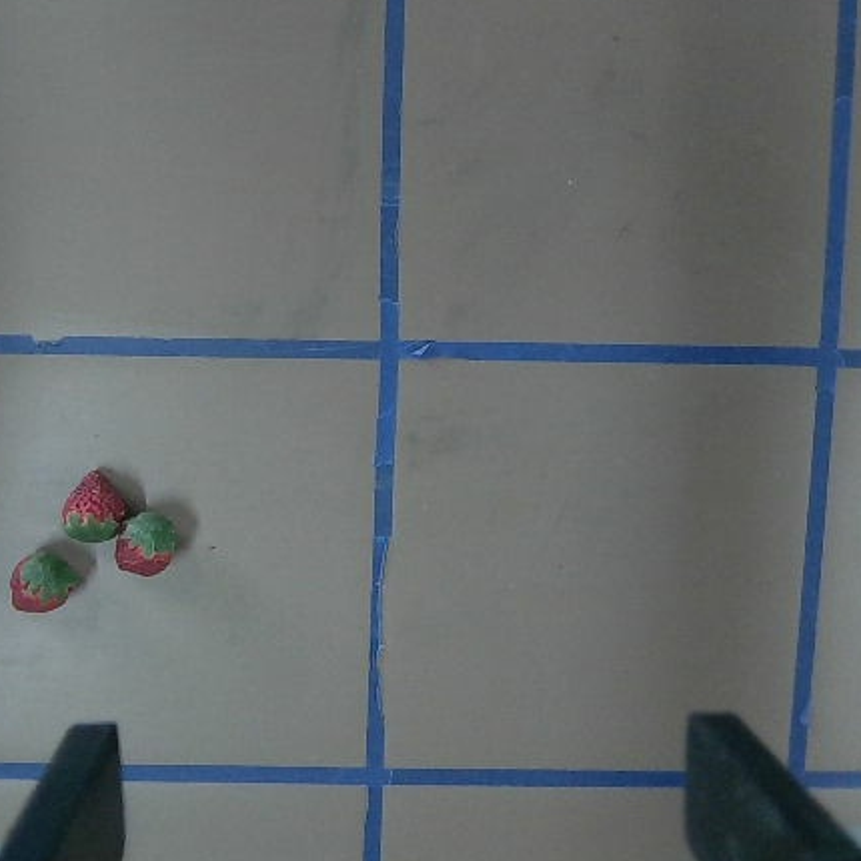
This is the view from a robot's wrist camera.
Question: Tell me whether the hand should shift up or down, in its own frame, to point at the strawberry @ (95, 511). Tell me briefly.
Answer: Move the gripper down.

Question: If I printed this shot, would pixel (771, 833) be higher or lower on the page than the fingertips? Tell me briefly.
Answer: In the shot, pixel (771, 833) appears lower than the fingertips.

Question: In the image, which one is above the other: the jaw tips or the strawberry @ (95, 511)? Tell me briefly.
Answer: In the image, the strawberry @ (95, 511) is above the jaw tips.

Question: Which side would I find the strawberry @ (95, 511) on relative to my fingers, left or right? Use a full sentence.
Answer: Compared with the jaws, the strawberry @ (95, 511) is off to the left.

